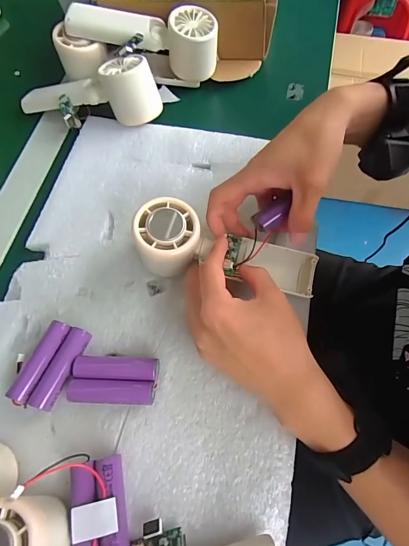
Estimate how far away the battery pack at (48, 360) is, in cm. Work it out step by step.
Edge pixels: (73, 326), (24, 406)
Real size ≈ 7.7 cm
Apparent size = √((73 - 24)² + (406 - 326)²) = 94 px
Focal length ≈ 340 px
Distance from the camera = focal length × real size / apparent size = 340 × 7.7 / 94 = 27.9 cm
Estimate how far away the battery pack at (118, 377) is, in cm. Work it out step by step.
Edge pixels: (69, 380), (155, 384)
Real size ≈ 7.1 cm
Apparent size = √((155 - 69)² + (384 - 380)²) = 86 px
Distance from the camera = focal length × real size / apparent size = 340 × 7.1 / 86 = 28.1 cm
